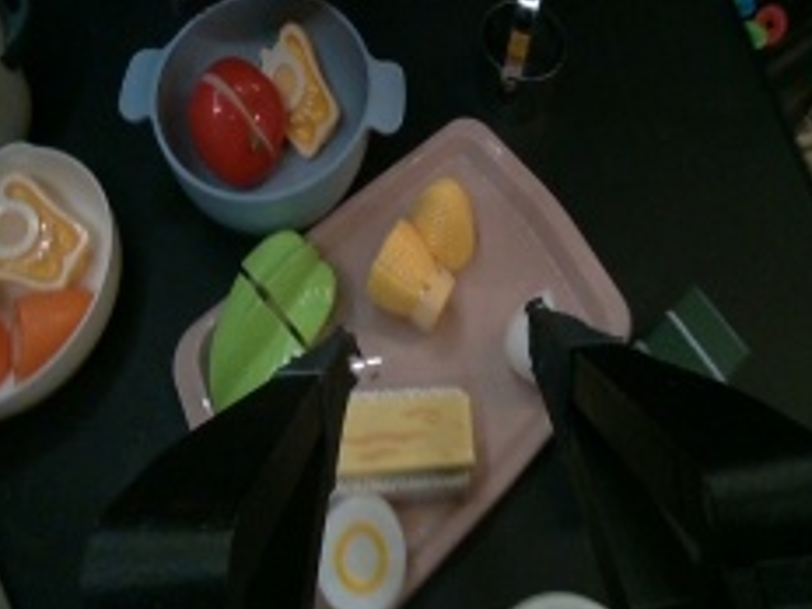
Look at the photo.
Measured horizontally, which side edge of the photo is a shorter distance from the green leaf: left or right? -> left
If the arm is centered on the yellow starfruit and needs to be centered on the green leaf, does it move right or left in the camera view? -> left
